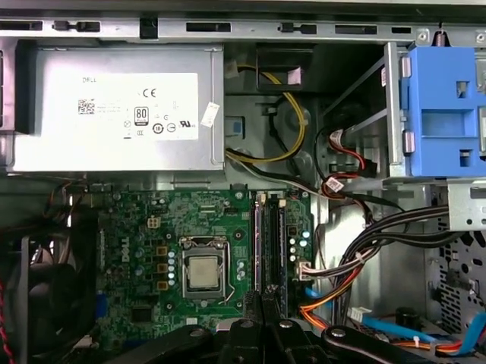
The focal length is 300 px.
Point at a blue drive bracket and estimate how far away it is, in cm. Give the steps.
Pixel: (449, 107)
Opposite edges: (444, 47), (444, 177)
Apparent span = 177 - 47 = 130 px
Actual span ~ 8.1 cm
Depth = focal length * actual span / apparent span = 300 * 8.1 / 130 = 18.7 cm
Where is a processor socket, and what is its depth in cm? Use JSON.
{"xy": [204, 271], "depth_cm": 31.9}
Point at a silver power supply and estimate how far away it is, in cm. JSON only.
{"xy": [114, 113], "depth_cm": 18.7}
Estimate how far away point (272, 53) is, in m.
0.192
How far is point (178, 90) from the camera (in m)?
0.188
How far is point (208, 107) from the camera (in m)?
0.189
